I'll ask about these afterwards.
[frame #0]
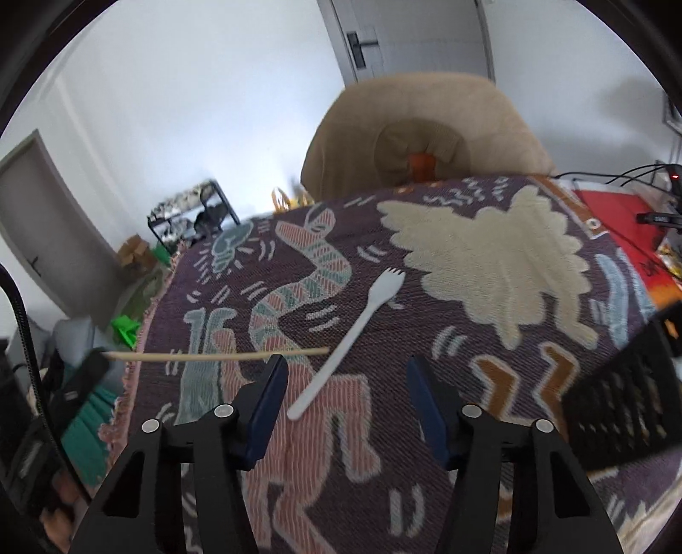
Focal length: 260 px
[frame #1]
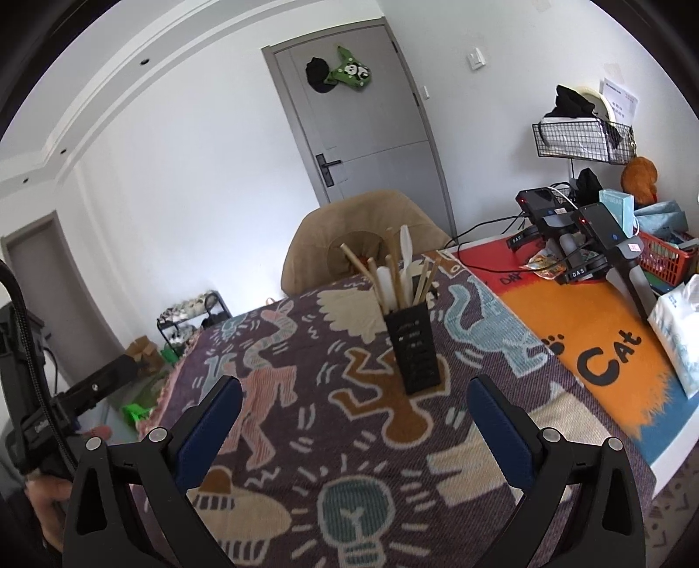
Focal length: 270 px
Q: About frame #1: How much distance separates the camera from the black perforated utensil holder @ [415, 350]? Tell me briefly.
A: 0.280 meters or so.
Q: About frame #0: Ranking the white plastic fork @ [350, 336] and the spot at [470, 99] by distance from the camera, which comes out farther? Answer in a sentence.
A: It would be the spot at [470, 99].
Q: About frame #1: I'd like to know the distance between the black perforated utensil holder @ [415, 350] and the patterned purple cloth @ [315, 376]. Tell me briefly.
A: Close to 0.182 meters.
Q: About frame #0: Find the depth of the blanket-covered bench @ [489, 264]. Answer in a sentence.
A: I'd say 0.245 meters.
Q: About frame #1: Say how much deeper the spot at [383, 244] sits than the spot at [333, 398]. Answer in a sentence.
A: The spot at [383, 244] is 0.441 meters farther back.
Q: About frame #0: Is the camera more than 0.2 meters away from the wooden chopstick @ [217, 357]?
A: Yes
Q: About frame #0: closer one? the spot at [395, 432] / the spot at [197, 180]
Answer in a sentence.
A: It's the spot at [395, 432].
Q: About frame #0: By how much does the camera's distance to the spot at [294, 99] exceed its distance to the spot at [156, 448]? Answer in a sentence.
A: That's about 1.104 meters.
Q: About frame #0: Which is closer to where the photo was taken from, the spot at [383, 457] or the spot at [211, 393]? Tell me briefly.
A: The spot at [383, 457], it seems.
